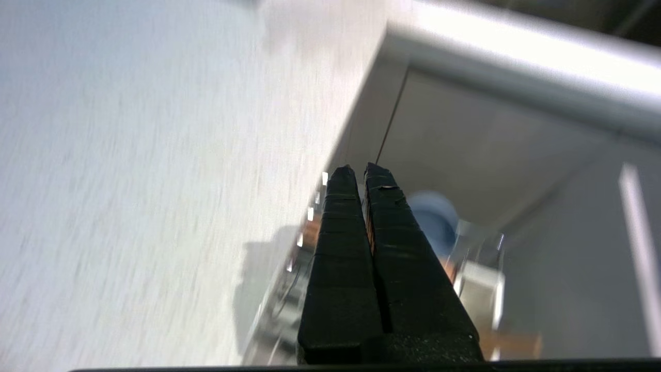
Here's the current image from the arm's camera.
How far off is the point at (562, 334) from whoever took this picture? -> approximately 0.422 m
Can you tell how far the point at (570, 350) is from the camera? -> approximately 0.400 m
